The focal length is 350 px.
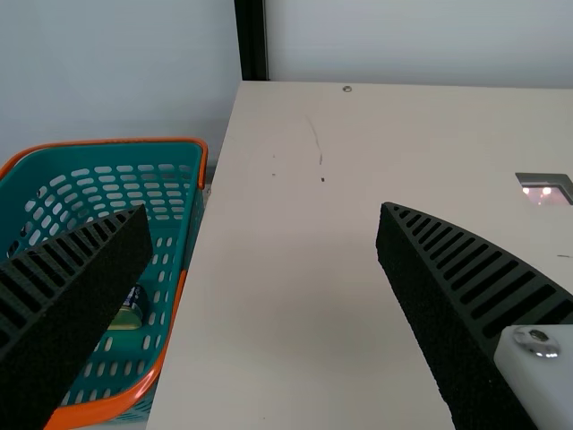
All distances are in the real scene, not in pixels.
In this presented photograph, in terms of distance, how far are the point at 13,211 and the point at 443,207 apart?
21.12 inches

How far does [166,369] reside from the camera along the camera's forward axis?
27.3cm

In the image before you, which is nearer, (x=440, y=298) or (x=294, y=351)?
(x=440, y=298)

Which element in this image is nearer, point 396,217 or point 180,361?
point 396,217

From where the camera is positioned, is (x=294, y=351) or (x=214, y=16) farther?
(x=214, y=16)

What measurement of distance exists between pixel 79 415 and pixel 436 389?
0.285 metres

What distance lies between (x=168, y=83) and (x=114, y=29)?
0.112 meters

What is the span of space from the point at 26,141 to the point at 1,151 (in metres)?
0.077

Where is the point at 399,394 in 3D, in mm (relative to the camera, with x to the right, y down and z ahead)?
(85, 139, 260)

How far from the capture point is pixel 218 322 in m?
0.298

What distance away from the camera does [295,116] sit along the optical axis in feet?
1.609

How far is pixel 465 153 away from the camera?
0.438 meters

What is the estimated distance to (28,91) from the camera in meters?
0.631

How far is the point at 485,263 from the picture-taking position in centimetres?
8.8

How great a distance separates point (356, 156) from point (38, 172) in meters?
0.451

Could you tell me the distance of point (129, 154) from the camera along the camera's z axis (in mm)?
543

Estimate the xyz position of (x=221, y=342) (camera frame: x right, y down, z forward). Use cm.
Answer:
(-5.3, 10.9, 28.6)

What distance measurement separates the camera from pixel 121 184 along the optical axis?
1.904 ft

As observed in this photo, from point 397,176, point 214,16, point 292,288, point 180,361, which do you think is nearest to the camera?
point 180,361

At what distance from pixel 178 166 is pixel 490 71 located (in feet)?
1.730

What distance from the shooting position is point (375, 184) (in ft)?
1.322

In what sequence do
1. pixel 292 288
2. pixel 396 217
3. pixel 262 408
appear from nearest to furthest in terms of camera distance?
pixel 396 217 < pixel 262 408 < pixel 292 288

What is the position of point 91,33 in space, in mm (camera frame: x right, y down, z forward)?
(-310, -280, 551)
